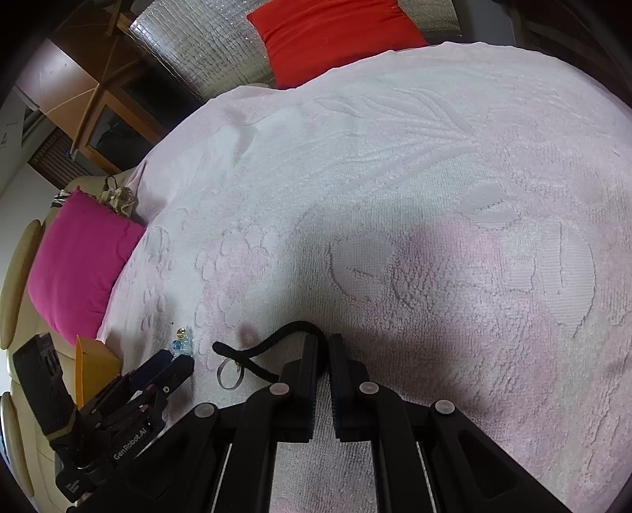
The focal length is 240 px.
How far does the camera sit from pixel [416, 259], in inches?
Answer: ~4.5 inches
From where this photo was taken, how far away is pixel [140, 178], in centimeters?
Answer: ~48.2 centimeters
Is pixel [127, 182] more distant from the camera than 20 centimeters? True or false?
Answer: true
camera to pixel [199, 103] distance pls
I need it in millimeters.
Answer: ~710 millimeters
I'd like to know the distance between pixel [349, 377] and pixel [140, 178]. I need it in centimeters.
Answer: ~70.3 centimeters
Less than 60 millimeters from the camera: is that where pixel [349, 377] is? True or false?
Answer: false
